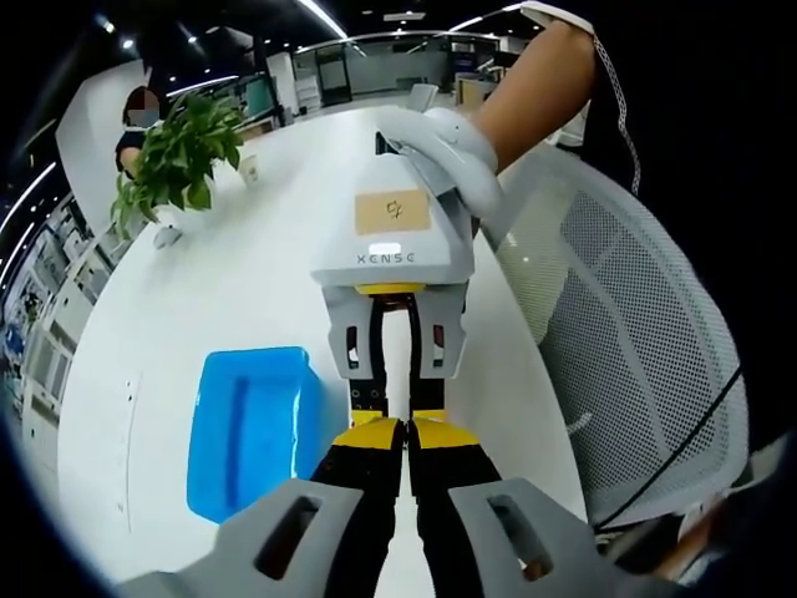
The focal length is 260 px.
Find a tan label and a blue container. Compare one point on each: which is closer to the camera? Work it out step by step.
Tan label: at (391, 211), depth ~ 8.1 cm
Blue container: at (255, 430), depth ~ 21.1 cm
Depths: 8.1 < 21.1
Closer: tan label
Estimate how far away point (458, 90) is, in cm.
397.7
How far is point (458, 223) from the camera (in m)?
0.102
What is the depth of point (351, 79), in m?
4.506
